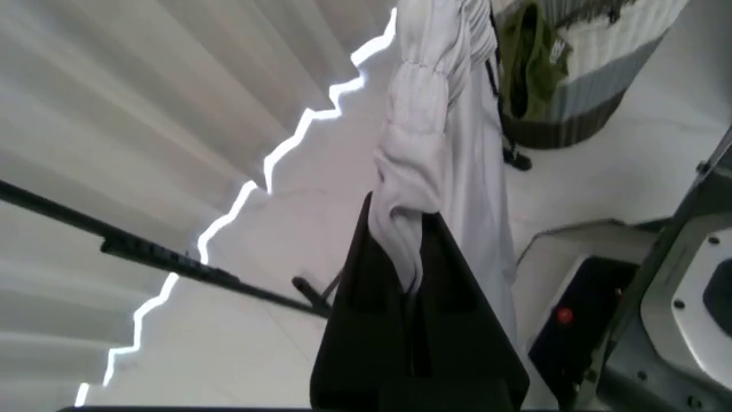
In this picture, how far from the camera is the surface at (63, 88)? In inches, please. Roughly 36.6 in from the viewpoint.
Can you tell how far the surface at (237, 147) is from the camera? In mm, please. 1383 mm from the camera.
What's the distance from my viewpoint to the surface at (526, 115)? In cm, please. 79.4 cm.
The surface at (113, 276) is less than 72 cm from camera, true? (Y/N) N.
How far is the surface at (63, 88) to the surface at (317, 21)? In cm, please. Best guess: 78.5 cm.
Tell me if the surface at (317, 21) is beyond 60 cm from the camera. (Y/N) Y.
